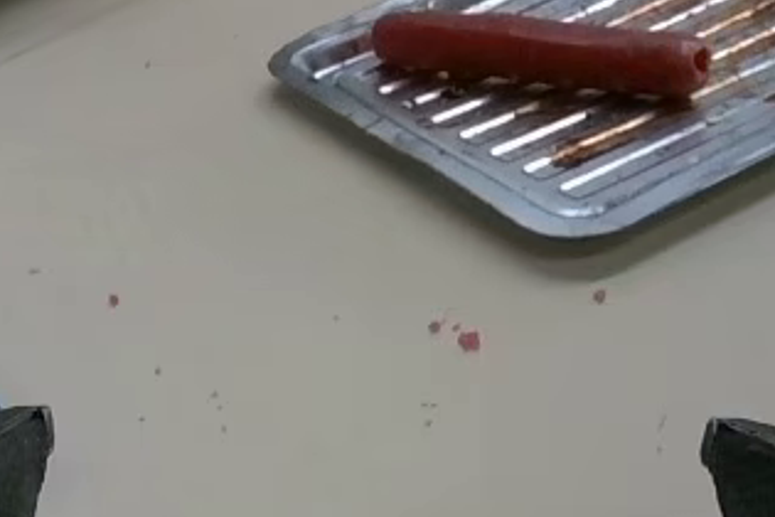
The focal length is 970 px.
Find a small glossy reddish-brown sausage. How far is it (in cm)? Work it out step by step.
Location: (522, 50)
Edge pixels: (372, 35), (710, 67)
Size in the image = √((710 − 372)² + (67 − 35)²) = 340 px
Physical size ≈ 9.7 cm
Depth = focal length × physical size / size in the image = 970 × 9.7 / 340 = 27.7 cm
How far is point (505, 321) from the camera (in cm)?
21.5
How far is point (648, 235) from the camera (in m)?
0.23
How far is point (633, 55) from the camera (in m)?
0.25
